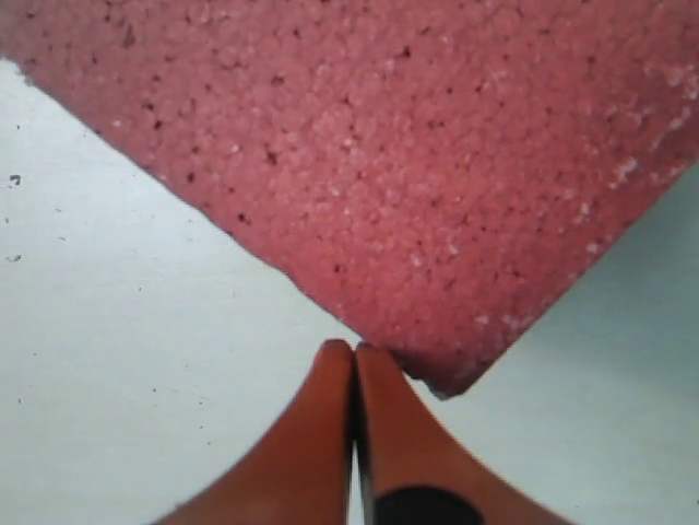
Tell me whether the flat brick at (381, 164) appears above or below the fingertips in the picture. above
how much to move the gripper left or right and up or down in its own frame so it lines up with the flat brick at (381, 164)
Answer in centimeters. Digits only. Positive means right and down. 0.5, -4.7
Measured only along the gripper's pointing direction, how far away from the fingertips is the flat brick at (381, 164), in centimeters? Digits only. 0.8
